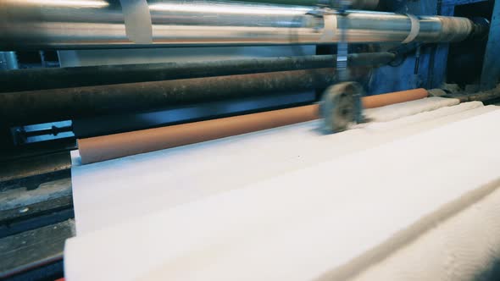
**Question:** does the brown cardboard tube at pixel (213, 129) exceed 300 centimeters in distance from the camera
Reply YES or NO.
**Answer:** NO

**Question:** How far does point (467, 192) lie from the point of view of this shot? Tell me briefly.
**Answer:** Roughly 79.8 centimeters.

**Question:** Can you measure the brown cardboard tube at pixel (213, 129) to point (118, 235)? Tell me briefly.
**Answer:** Roughly 66.3 centimeters in a straight line.

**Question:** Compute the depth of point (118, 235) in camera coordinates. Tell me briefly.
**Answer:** Roughly 69.1 centimeters.

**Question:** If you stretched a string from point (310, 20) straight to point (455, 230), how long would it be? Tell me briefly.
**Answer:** I get 95.9 centimeters.

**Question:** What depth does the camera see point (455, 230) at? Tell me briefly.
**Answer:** It's about 72.9 centimeters away.

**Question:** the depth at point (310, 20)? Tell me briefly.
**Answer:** Roughly 134.7 centimeters from the viewpoint.

